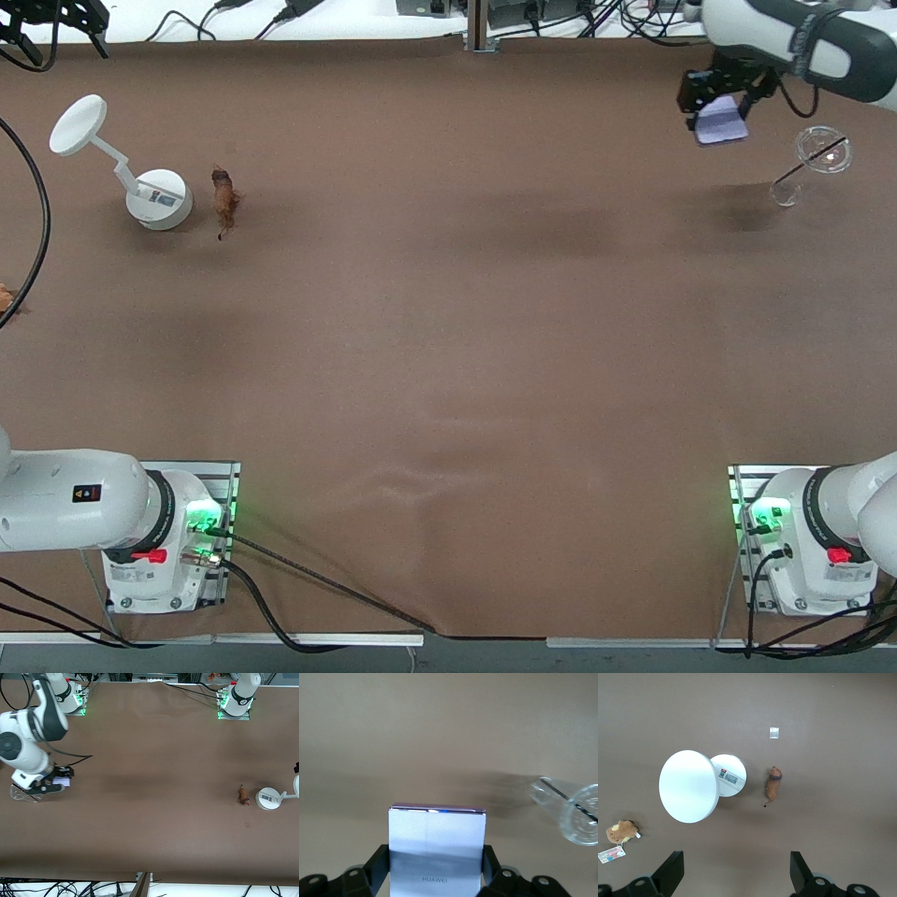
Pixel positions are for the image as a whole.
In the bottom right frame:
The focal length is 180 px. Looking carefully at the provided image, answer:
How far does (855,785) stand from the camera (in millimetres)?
528

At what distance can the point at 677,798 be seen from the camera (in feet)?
0.948

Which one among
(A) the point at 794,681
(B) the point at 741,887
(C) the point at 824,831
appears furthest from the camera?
(B) the point at 741,887

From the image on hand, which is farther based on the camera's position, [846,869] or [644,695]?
[846,869]

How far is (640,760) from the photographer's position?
520mm

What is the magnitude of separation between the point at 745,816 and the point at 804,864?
16.92 inches

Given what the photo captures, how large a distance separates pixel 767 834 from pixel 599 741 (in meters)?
0.562

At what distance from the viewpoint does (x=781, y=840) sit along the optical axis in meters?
0.566

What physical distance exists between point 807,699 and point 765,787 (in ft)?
0.865

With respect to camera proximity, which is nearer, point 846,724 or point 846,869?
point 846,724

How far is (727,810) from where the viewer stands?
1.801 feet

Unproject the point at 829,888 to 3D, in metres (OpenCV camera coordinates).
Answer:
(0.044, 0.056, 0.098)

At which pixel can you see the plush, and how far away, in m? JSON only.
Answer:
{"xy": [619, 831], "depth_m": 0.535}

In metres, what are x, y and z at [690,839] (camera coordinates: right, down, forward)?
(-0.185, 0.165, 0.570)

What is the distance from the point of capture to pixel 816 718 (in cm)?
49.1

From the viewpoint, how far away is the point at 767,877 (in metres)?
0.594

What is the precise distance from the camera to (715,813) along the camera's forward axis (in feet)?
1.809

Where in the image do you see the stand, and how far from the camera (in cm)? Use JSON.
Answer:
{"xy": [730, 776], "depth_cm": 50.3}

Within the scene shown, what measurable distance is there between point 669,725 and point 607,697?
0.583ft
